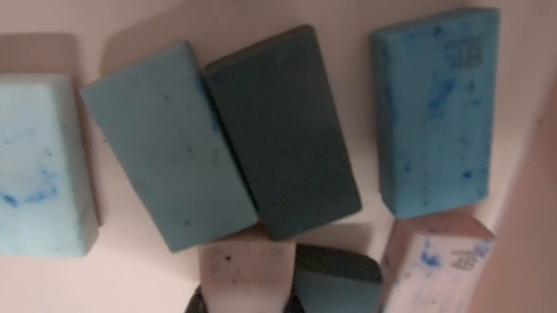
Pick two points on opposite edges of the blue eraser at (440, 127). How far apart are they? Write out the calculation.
True span ≈ 4.7 cm
Edge pixels: (434, 15), (446, 209)
Span in the image = √((446 - 434)² + (209 - 15)²) = 194 px
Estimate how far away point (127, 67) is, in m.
0.070
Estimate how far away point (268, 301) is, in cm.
8.9
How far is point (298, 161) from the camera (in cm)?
8.0
